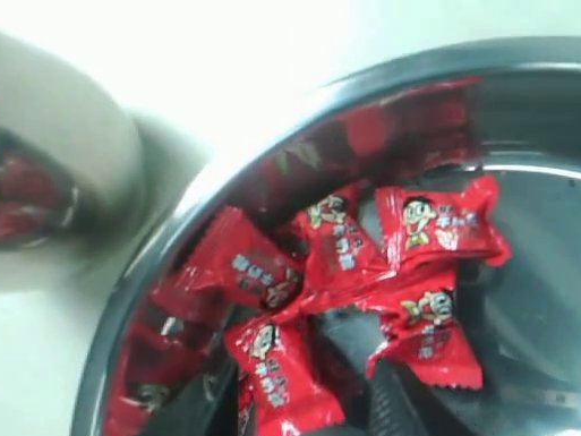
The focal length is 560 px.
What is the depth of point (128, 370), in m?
0.16
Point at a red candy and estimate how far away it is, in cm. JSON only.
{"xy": [295, 404], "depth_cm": 16.2}
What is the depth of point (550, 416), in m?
0.16
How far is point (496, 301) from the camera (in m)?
0.16
